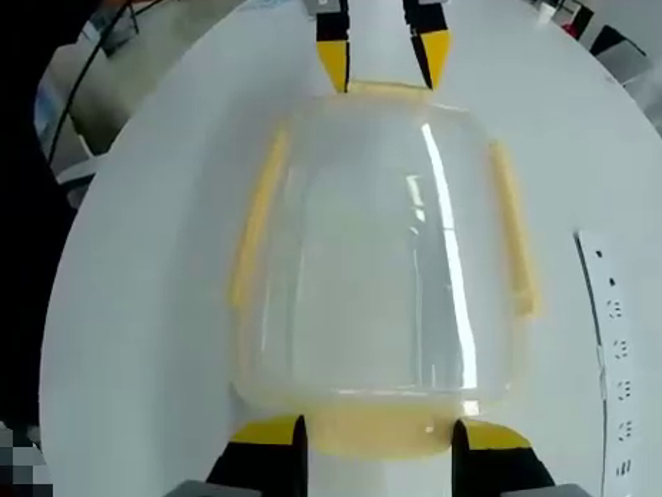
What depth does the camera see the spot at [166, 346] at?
About 20.3 centimetres.

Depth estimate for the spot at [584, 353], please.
About 18.5 centimetres.

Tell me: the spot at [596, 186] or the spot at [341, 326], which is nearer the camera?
The spot at [341, 326].

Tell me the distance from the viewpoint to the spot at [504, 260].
About 22.9 centimetres.

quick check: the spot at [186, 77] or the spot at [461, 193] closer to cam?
The spot at [461, 193].

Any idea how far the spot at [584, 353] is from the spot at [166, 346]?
About 35.4 centimetres.

